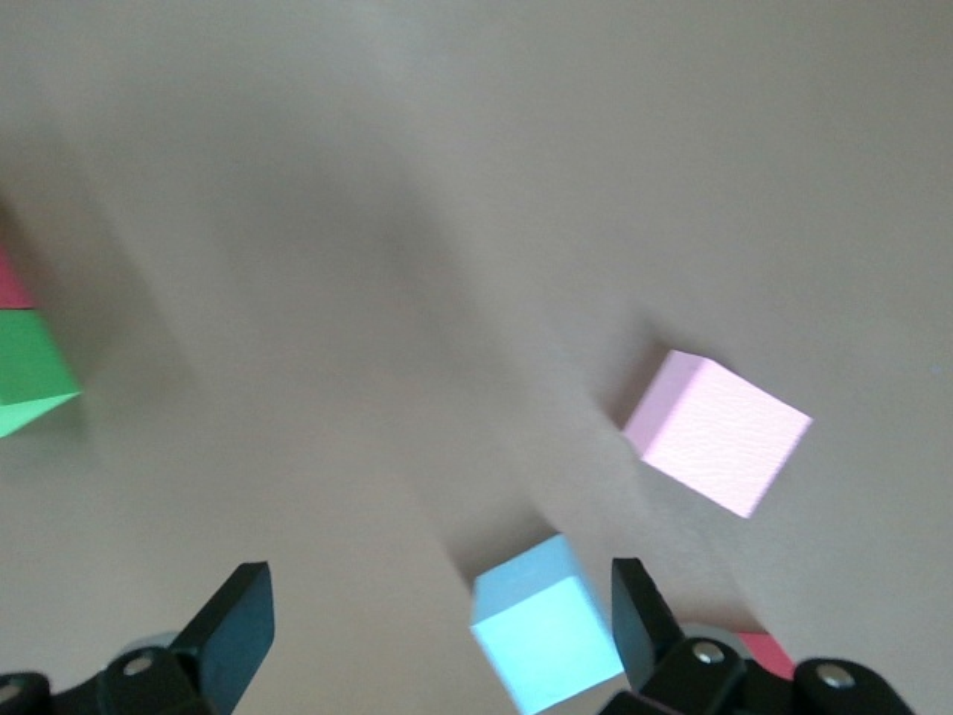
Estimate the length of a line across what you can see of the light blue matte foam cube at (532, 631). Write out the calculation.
Physical size ≈ 6.5 cm
Opposite edges: (487, 655), (596, 600)
Size in pixels = √((596 - 487)² + (655 - 600)²) = 122 px
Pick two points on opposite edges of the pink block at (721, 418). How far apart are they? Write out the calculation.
Physical size ≈ 6.0 cm
Opposite edges: (683, 483), (743, 381)
Size in pixels = √((743 - 683)² + (483 - 381)²) = 118 px
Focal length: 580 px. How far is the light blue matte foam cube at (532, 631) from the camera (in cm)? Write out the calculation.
Distance from the camera = focal length × physical size / size in pixels = 580 × 6.5 / 122 = 30.9 cm
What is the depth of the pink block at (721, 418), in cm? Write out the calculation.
Distance from the camera = focal length × physical size / size in pixels = 580 × 6.0 / 118 = 29.5 cm
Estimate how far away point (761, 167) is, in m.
0.33
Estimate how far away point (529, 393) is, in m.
0.35
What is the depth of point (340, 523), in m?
0.36
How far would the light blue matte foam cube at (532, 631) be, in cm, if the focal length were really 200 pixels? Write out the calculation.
Distance from the camera = focal length × physical size / size in pixels = 200 × 6.5 / 122 = 10.7 cm
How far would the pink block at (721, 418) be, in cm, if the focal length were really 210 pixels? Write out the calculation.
Distance from the camera = focal length × physical size / size in pixels = 210 × 6.0 / 118 = 10.7 cm
